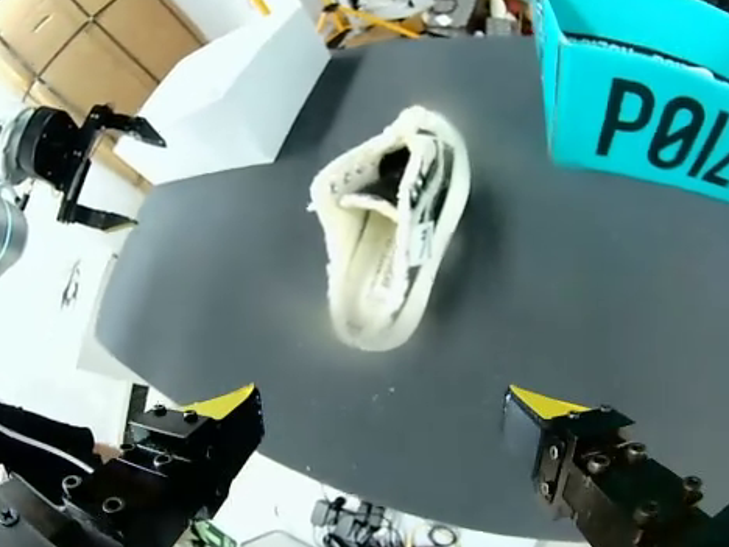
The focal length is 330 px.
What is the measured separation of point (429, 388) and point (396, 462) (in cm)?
7.3

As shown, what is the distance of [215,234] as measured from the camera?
0.456m

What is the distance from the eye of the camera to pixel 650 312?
0.216 metres

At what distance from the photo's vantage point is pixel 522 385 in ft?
0.797

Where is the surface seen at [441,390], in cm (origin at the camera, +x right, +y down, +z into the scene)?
(6.6, 10.1, 26.8)

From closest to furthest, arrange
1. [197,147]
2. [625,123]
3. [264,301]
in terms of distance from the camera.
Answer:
[625,123], [264,301], [197,147]

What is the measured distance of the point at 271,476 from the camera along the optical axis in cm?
97.5

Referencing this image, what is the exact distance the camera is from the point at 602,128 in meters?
0.230

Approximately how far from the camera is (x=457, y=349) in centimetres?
27.6

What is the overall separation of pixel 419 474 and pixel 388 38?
2.248 metres

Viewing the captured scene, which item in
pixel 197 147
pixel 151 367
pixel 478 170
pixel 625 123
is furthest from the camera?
pixel 197 147

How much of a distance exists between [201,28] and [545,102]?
1713mm

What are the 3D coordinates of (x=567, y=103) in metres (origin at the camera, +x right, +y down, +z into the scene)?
(0.180, -0.156, 0.227)

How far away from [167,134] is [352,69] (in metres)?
0.338

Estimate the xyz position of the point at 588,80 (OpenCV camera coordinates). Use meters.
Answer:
(0.184, -0.165, 0.194)

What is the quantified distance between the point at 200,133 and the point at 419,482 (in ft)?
1.716

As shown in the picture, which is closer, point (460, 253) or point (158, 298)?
point (460, 253)

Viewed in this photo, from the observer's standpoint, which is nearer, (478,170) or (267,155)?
(478,170)

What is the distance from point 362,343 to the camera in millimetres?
263

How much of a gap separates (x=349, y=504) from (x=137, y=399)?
1299 millimetres

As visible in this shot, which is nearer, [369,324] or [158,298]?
[369,324]

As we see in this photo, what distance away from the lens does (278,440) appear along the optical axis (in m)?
0.302

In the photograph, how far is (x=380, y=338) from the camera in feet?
0.876
